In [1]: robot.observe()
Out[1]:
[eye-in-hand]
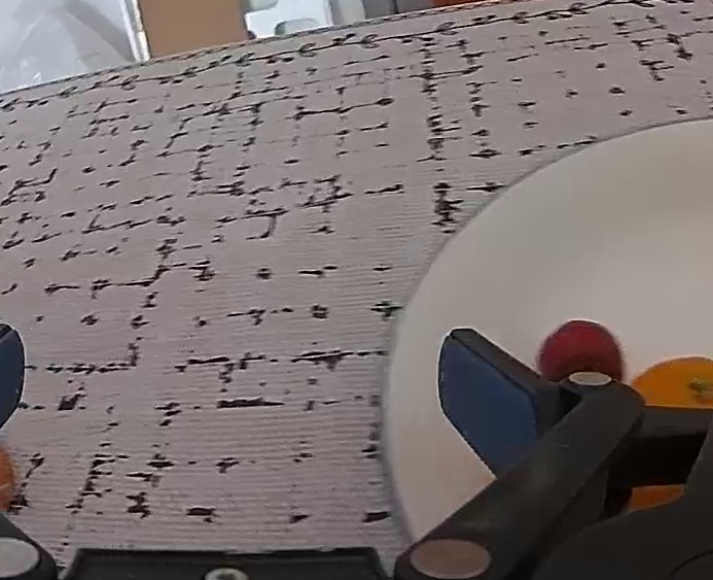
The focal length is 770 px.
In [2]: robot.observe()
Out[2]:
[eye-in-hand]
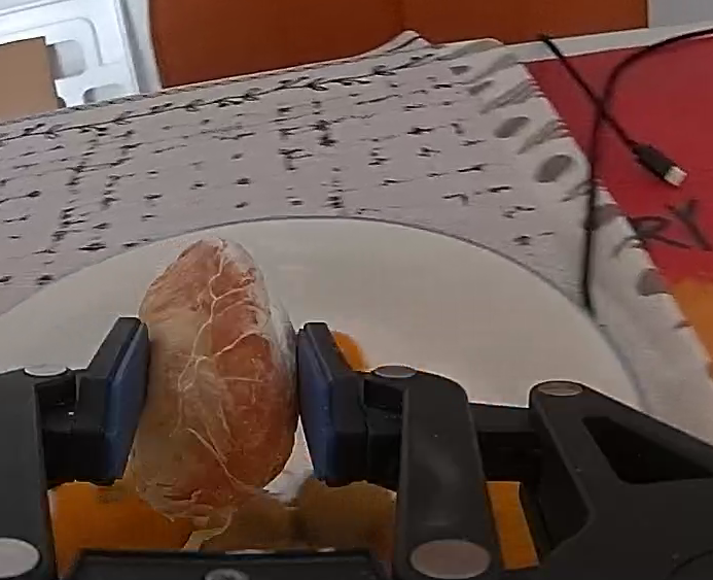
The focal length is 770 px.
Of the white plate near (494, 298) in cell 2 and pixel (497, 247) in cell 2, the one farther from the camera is pixel (497, 247) in cell 2.
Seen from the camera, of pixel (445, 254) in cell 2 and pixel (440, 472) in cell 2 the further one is pixel (445, 254) in cell 2.
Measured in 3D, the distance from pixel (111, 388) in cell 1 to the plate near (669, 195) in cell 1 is nineteen centimetres.
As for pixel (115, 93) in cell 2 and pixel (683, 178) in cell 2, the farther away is pixel (115, 93) in cell 2.
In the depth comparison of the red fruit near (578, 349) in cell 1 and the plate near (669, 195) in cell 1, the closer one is the red fruit.
